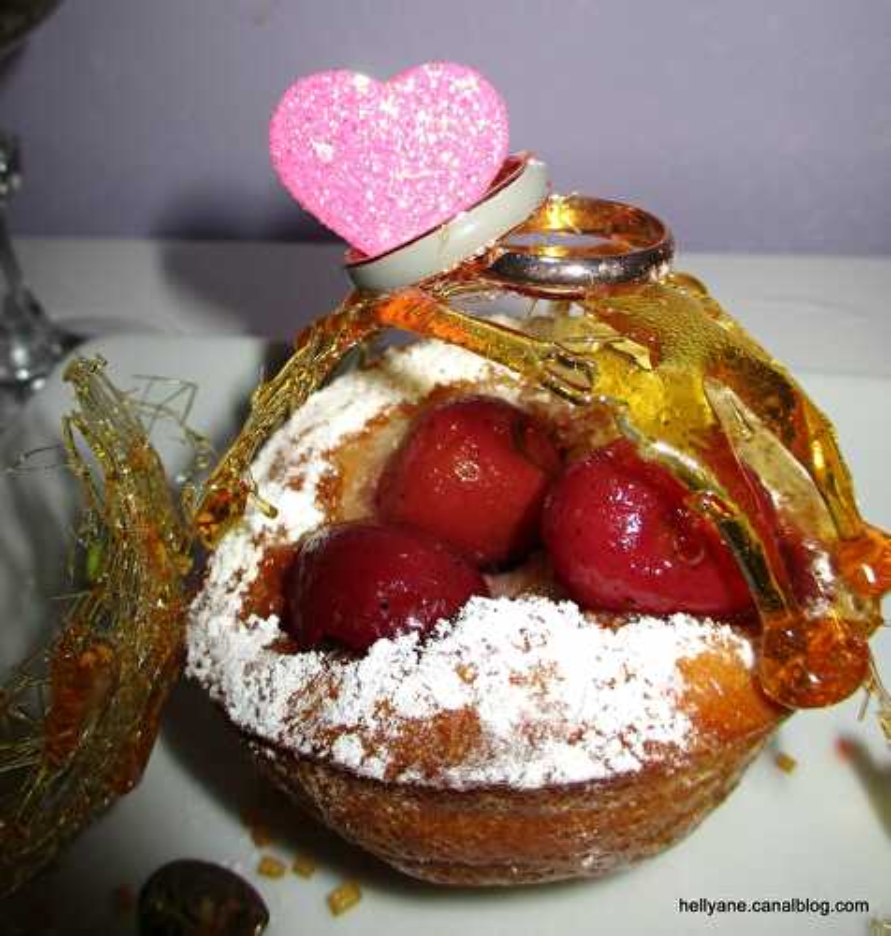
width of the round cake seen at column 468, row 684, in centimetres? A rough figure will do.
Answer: 6 cm
